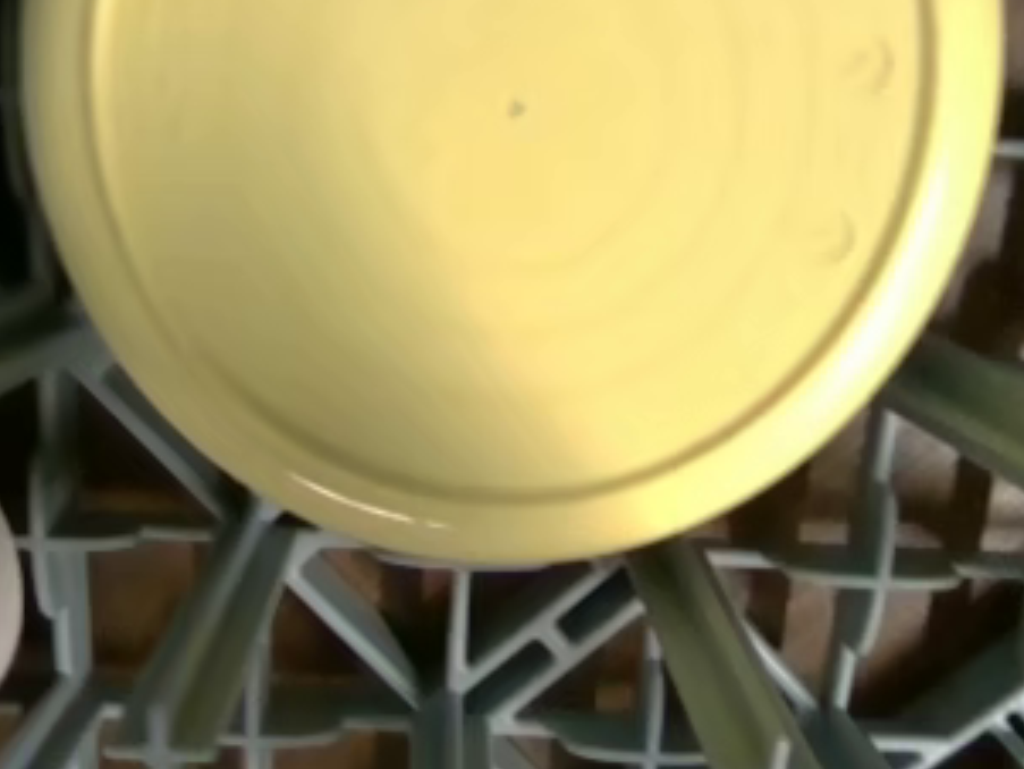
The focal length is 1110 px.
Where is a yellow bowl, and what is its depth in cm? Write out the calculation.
Position in the image: (508, 141)
Opposite edges: (49, 217), (967, 217)
Size in pixels = 967 - 49 = 918 px
Real size: about 9.4 cm
Depth = focal length * real size / size in pixels = 1110 * 9.4 / 918 = 11.4 cm
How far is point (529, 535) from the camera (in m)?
0.123
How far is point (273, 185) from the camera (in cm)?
11.0
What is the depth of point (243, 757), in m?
0.223
